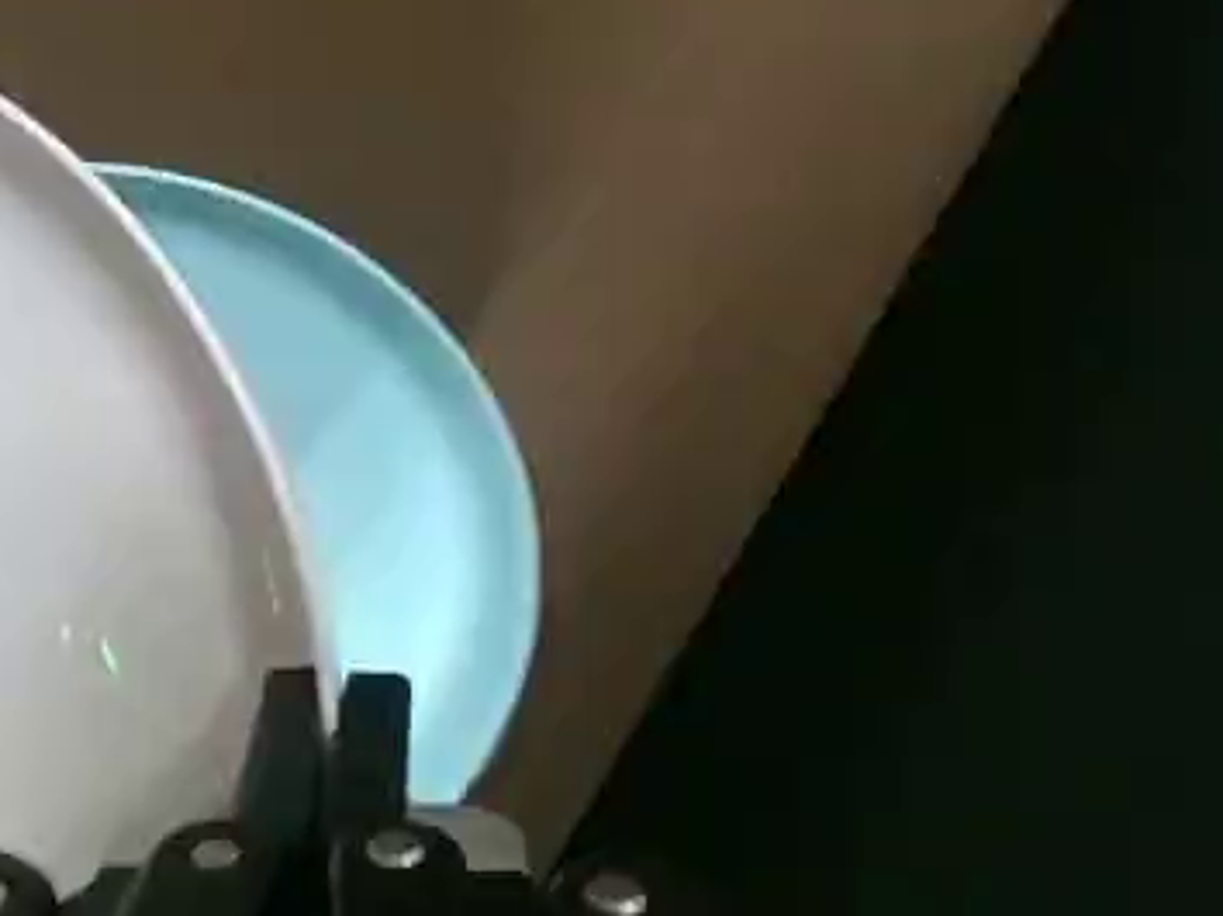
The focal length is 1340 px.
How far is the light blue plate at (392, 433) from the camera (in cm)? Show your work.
True span ≈ 12.3 cm
Opposite edges: (251, 193), (509, 713)
Span in pixels = sqrt((509 - 251)^2 + (713 - 193)^2) = 580 px
Depth = focal length * true span / span in pixels = 1340 * 12.3 / 580 = 28.4 cm
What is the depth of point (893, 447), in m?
0.690
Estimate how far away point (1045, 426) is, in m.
0.647
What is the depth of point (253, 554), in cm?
16.4
